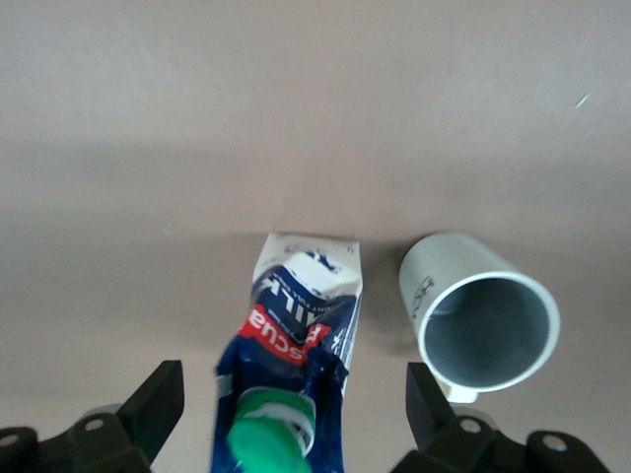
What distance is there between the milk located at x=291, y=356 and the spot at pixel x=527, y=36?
The distance of the milk located at x=291, y=356 from the spot at pixel x=527, y=36 is about 26.9 centimeters.
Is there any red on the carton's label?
Yes, there is.
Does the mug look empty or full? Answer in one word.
Empty
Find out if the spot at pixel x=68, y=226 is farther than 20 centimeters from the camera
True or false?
true
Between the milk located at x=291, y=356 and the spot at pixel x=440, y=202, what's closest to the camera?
Of the two, the milk located at x=291, y=356 and the spot at pixel x=440, y=202, the one nearest the camera is the milk located at x=291, y=356.
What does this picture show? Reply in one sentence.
A blue and white carton with a green cap stands next to a white mug on a plain pale surface, with two black gripper fingers at the bottom edge.
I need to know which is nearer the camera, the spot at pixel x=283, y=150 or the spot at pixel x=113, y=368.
Between the spot at pixel x=113, y=368 and the spot at pixel x=283, y=150, the nearer to the camera turns out to be the spot at pixel x=283, y=150.
